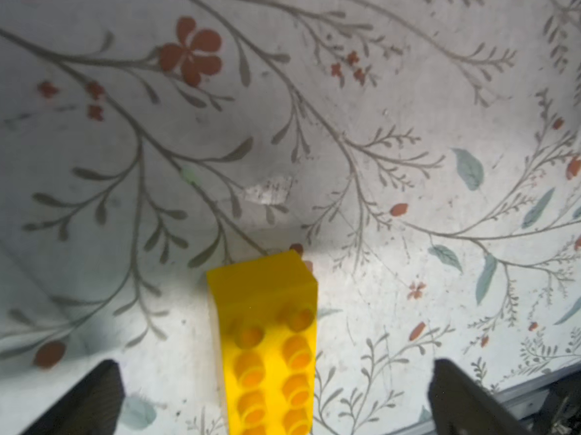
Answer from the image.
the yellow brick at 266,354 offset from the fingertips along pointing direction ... 0.6 centimeters.
